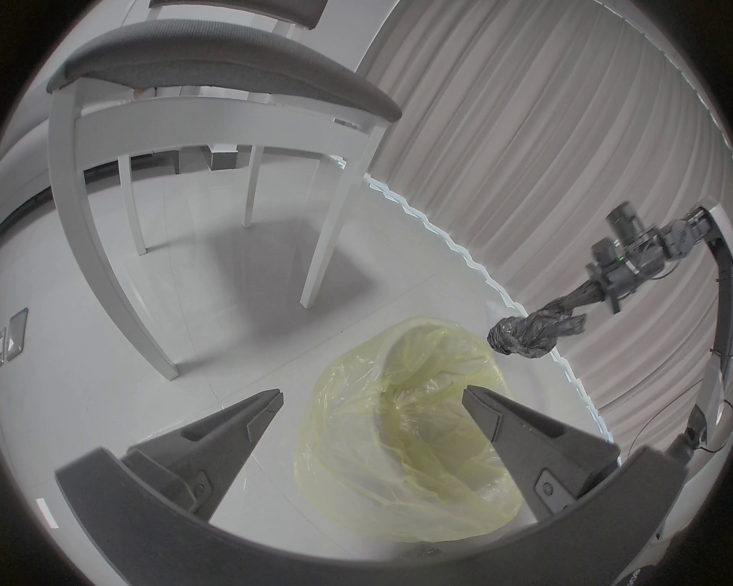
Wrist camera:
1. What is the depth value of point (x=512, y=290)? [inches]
About 45.8 inches.
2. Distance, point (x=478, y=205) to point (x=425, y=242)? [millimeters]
About 484 millimeters.
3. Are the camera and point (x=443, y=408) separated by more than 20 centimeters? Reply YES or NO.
YES.
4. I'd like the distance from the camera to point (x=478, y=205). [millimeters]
About 1145 millimeters.
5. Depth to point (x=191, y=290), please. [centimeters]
About 36.2 centimeters.
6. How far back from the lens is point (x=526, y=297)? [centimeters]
About 110.7 centimeters.
